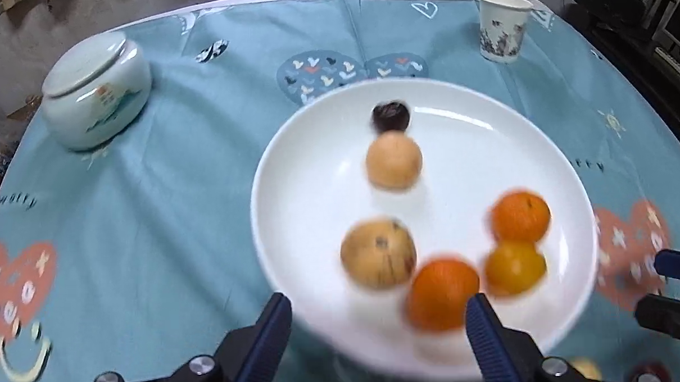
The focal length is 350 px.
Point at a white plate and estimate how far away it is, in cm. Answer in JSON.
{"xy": [316, 168], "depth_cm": 26.1}
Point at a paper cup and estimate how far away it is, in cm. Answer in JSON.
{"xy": [504, 27], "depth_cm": 36.1}
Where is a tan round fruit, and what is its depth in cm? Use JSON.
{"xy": [394, 162], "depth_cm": 24.6}
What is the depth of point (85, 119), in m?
0.232
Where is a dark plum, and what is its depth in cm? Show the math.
Location: (390, 117)
Opposite edges: (371, 119), (409, 115)
Size in pixels = sqrt((409 - 371)^2 + (119 - 115)^2) = 38 px
Physical size: about 3.2 cm
Distance from the camera = focal length * physical size / size in pixels = 350 * 3.2 / 38 = 29.5 cm
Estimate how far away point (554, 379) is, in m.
0.068
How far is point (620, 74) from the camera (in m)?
0.422
